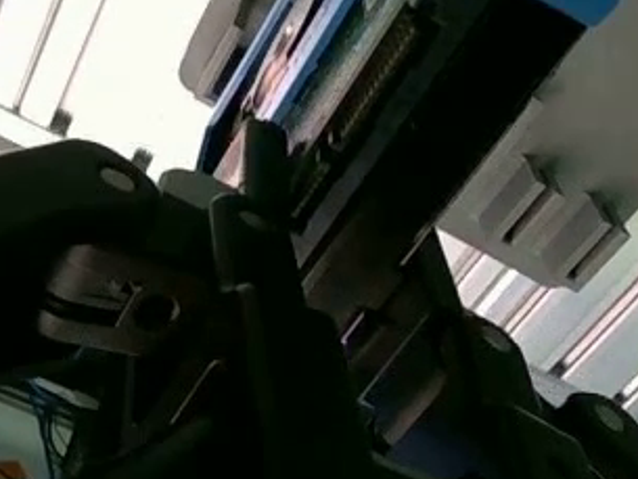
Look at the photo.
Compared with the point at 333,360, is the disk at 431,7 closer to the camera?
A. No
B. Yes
A.
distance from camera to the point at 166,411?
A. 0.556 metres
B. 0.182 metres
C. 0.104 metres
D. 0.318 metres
C.
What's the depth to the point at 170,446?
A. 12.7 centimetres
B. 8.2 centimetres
B.
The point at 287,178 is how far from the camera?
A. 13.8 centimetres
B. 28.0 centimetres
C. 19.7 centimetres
A.
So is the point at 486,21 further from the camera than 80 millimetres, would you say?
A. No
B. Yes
B.
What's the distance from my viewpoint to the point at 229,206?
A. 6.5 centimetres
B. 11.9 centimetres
B.
